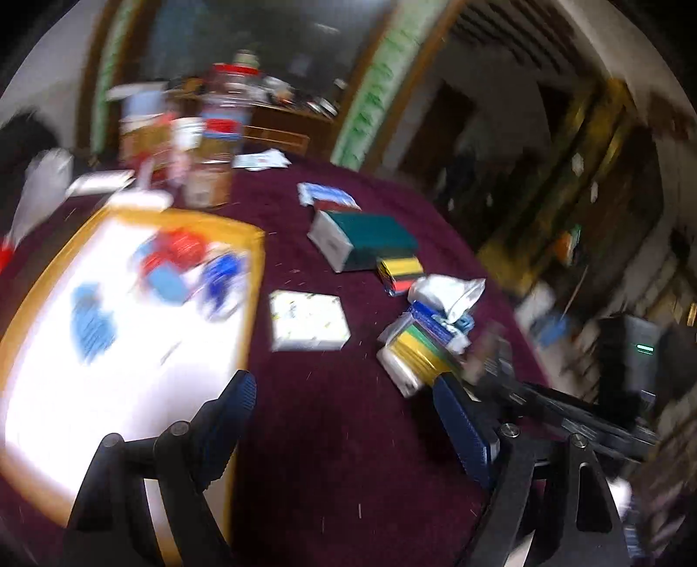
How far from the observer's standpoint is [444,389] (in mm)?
103

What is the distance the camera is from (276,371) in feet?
0.744

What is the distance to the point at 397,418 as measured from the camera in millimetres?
237

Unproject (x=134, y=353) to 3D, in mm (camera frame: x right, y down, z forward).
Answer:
(-177, 44, 172)

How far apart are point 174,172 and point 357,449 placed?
0.486 meters

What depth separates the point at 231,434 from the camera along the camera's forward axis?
0.083 m

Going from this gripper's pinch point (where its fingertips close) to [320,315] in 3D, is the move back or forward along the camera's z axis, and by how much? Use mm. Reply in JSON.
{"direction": "forward", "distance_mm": 118}

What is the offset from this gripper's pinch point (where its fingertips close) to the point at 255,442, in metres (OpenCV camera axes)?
(-0.066, 0.072, 0.044)

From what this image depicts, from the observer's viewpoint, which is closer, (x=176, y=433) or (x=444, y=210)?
(x=176, y=433)

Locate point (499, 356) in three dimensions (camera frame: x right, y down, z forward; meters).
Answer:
(0.123, 0.044, 0.184)

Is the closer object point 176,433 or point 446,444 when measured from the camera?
point 176,433

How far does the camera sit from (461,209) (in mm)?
3134

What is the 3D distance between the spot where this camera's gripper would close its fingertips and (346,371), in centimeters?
13.0

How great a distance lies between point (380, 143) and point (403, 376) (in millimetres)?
1327

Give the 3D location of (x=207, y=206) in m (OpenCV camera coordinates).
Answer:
(-0.208, -0.144, 0.354)

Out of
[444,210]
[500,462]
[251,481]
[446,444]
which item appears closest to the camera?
[500,462]

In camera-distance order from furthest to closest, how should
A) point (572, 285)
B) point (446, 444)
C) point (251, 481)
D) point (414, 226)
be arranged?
point (572, 285) → point (414, 226) → point (446, 444) → point (251, 481)

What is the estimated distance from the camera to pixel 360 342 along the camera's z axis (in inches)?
11.44

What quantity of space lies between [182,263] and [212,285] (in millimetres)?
47

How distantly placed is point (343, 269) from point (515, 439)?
0.311 meters

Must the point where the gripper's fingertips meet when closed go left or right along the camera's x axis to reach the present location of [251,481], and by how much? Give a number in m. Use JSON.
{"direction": "left", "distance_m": 0.065}

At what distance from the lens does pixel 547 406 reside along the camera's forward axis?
133 millimetres

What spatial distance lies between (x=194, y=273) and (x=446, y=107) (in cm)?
507.1

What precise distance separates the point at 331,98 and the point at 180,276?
1312 millimetres

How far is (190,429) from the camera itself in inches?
2.74

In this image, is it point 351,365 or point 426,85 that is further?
point 426,85

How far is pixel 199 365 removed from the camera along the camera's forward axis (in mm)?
196
